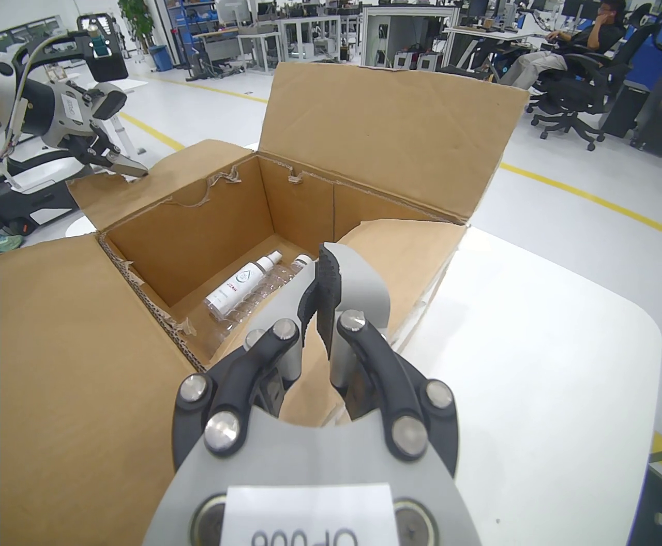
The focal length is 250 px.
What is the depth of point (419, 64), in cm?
267.8
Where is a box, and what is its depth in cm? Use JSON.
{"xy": [389, 171], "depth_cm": 26.5}
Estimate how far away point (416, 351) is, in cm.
31.1
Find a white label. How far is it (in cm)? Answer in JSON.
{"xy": [334, 514], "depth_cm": 4.5}
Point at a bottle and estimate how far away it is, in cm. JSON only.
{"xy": [242, 283], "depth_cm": 35.3}
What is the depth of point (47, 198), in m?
1.506
